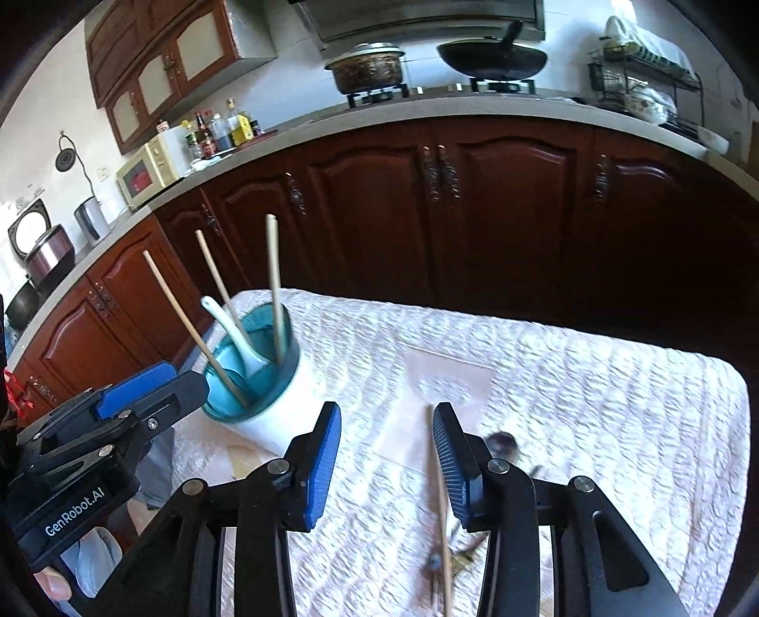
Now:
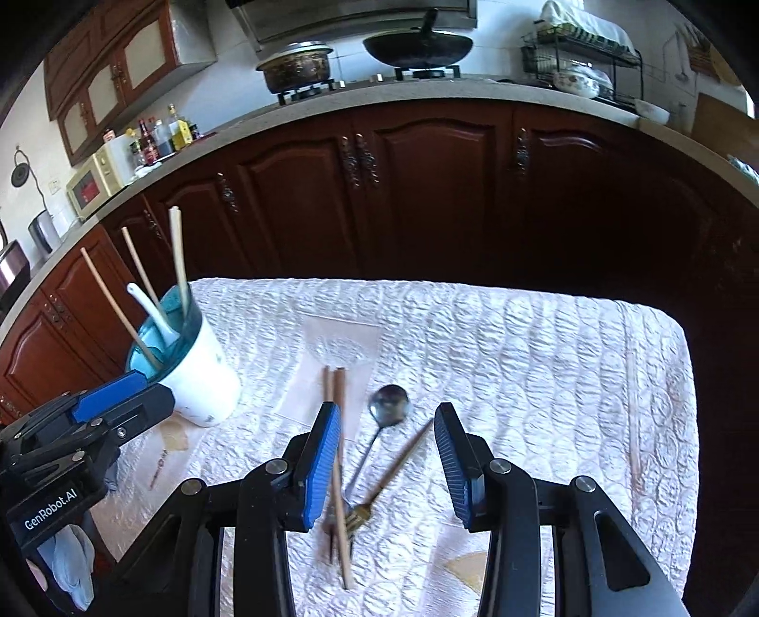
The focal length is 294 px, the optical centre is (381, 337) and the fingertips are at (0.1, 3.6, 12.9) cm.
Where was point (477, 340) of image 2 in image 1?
[584, 390]
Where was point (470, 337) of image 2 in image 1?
[577, 387]
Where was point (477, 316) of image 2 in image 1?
[585, 366]
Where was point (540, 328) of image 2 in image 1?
[638, 382]
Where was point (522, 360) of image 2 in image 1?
[620, 412]
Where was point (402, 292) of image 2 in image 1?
[516, 334]
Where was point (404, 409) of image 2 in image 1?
[514, 458]
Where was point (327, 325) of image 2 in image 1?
[432, 361]
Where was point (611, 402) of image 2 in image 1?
[685, 455]
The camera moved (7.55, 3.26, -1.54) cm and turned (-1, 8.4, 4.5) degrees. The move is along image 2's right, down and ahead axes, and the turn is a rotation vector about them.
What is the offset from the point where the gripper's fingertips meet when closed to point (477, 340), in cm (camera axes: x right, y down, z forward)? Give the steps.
In image 1: (584, 390)
Lens distortion: too large to triangulate
Estimated depth ≈ 29.5 cm
Right of the camera ≈ 10.0 cm
Down from the camera ≈ 0.3 cm
From the fingertips = (right, down, depth) - fingertips = (10.0, 0.3, 29.5) - (0.1, 3.6, 12.9) = (9.9, -3.3, 16.6) cm
Between the fingers? no
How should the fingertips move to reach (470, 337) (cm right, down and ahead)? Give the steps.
In image 1: (577, 387)
Lens distortion: too large to triangulate
Estimated depth ≈ 29.8 cm
Right of the camera ≈ 9.3 cm
Down from the camera ≈ 0.0 cm
From the fingertips = (right, down, depth) - fingertips = (9.3, 0.0, 29.8) - (0.1, 3.6, 12.9) = (9.2, -3.6, 16.9) cm
Between the fingers? no
